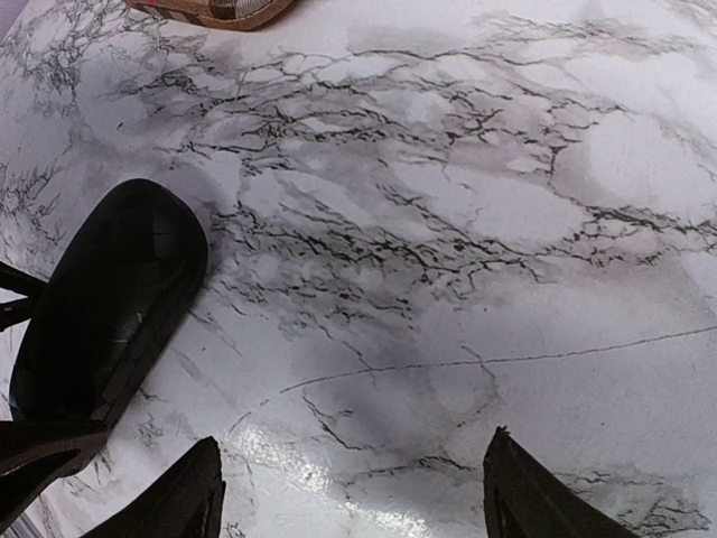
the spot at x=542, y=312-to-spot at x=489, y=30 depth gap	0.024 metres
depth at the spot at x=81, y=258	0.137 metres
the spot at x=409, y=333 vs the spot at x=267, y=195 closest	the spot at x=409, y=333
the spot at x=491, y=93 depth estimate	0.141 metres
the spot at x=145, y=285 distance from lens	0.133 metres
